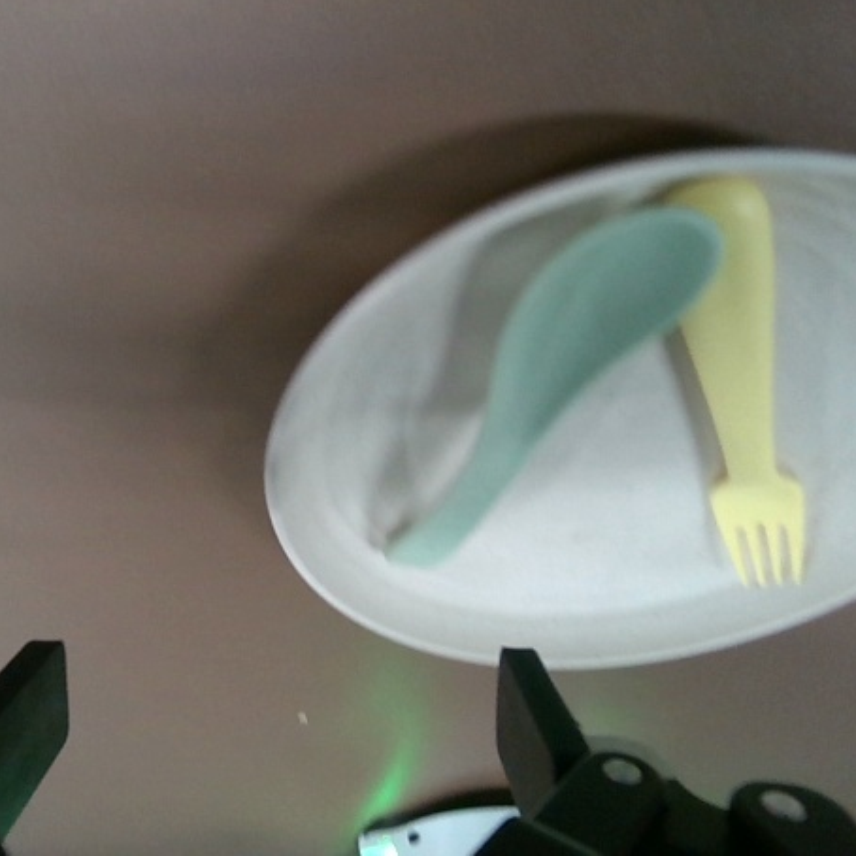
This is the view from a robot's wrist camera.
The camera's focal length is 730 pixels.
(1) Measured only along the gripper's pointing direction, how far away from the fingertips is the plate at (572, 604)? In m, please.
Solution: 0.108 metres.
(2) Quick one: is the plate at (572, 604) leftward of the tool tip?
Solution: No.
